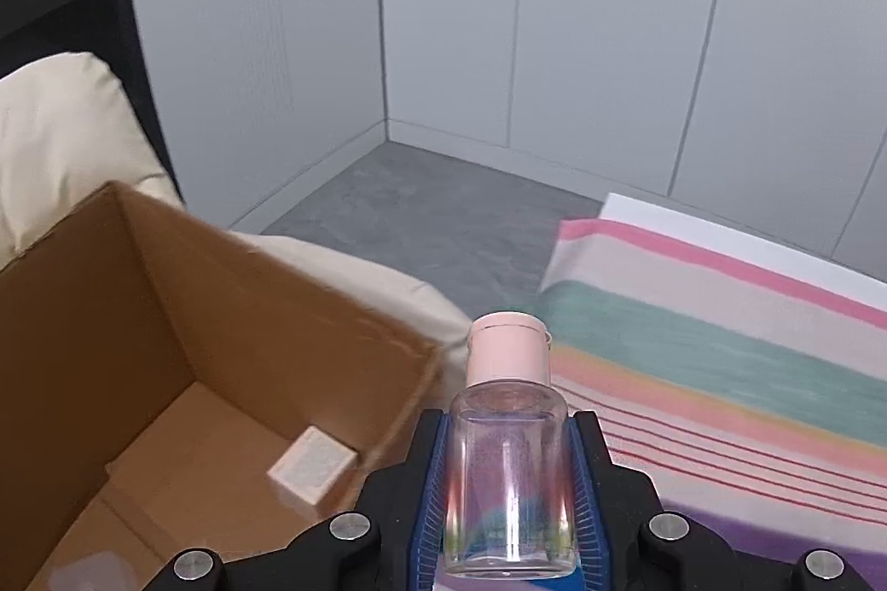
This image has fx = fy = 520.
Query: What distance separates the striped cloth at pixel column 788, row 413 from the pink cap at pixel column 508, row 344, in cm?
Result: 38
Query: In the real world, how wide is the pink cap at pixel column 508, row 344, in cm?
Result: 2
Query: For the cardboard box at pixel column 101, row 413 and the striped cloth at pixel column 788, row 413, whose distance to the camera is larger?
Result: striped cloth
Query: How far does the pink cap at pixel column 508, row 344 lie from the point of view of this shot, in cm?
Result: 12
